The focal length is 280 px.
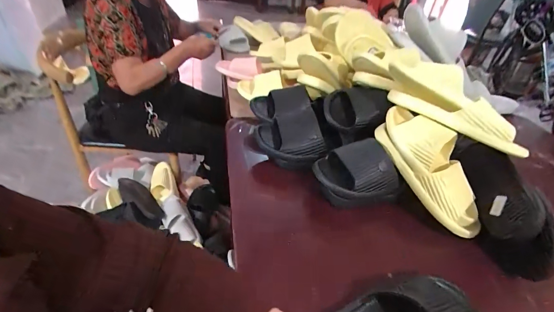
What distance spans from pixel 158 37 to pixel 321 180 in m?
0.915

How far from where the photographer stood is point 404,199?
1.739 feet

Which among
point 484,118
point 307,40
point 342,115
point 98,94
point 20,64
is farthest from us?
point 20,64

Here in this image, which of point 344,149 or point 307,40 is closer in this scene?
point 344,149

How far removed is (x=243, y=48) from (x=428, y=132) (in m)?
0.781

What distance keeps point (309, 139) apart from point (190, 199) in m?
0.804

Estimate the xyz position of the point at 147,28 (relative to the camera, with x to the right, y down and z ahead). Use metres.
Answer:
(-0.465, -0.457, 1.005)

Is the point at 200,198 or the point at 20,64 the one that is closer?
the point at 200,198

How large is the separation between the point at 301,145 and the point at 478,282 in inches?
14.99

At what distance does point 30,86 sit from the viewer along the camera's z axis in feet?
6.384

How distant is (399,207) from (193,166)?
1408 mm

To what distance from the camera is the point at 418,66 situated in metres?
0.547

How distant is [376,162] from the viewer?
0.523 m

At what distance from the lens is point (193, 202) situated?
1208 millimetres

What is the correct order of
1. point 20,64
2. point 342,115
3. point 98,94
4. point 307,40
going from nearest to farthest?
point 342,115
point 307,40
point 98,94
point 20,64

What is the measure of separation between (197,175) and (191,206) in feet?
1.426

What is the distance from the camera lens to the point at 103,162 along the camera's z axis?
4.731 feet

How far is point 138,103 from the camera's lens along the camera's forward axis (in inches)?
41.35

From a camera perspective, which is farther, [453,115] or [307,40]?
[307,40]

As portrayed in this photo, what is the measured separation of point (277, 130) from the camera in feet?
2.019

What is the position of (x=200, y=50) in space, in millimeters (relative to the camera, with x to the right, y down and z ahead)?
(-263, -365, 970)

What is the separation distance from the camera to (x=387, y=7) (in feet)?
5.506

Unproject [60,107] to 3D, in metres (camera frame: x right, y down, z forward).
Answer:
(-0.840, -0.187, 1.091)
